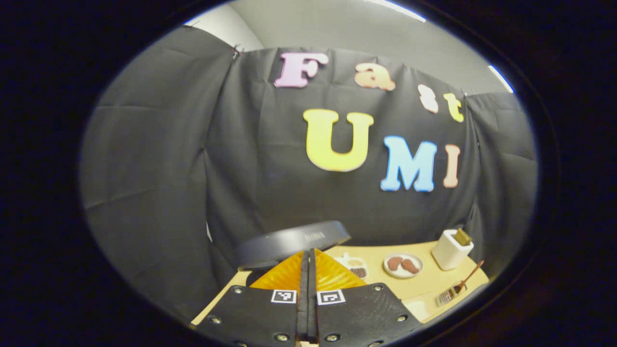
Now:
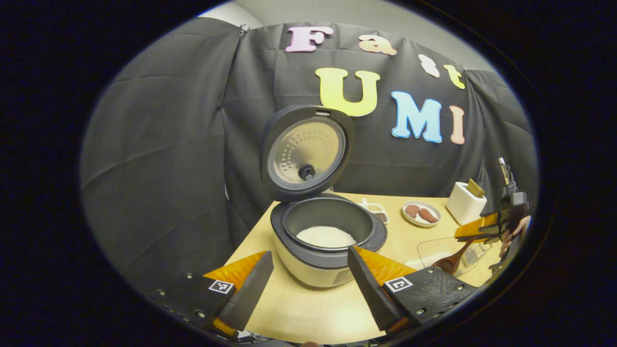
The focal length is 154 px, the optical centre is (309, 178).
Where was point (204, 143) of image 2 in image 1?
[186, 188]
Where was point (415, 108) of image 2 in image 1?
[408, 155]
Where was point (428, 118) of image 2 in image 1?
[421, 165]
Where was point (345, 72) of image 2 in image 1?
[335, 115]
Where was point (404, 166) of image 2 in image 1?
[392, 218]
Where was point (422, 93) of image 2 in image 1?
[417, 134]
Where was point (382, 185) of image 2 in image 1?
[367, 237]
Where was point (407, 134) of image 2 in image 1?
[396, 186]
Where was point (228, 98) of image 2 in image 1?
[212, 139]
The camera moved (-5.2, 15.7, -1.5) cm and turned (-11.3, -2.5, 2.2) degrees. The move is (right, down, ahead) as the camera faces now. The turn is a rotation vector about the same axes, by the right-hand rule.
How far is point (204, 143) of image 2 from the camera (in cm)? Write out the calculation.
Match in image 1: (186, 188)
Lens distortion: too large to triangulate
Depth by eye ≈ 61.6 cm
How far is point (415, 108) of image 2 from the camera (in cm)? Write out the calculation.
Match in image 1: (408, 155)
Lens distortion: too large to triangulate
Depth by eye ≈ 62.9 cm
